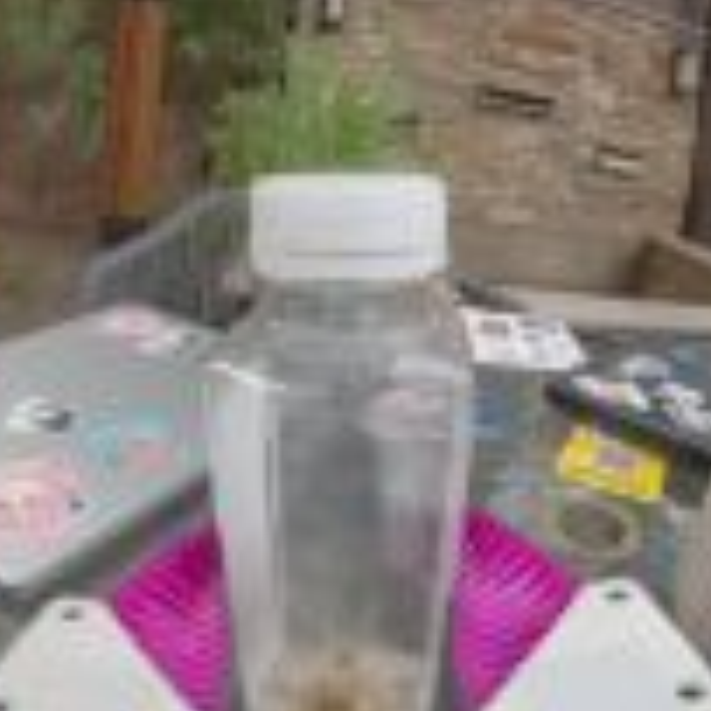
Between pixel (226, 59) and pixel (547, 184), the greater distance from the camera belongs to pixel (547, 184).
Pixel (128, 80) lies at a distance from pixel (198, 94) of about 0.8 m.
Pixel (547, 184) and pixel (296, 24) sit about 1.7 m from each other.
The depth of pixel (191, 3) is 2.3 m.
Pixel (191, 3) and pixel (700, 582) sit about 2.8 m from each other.
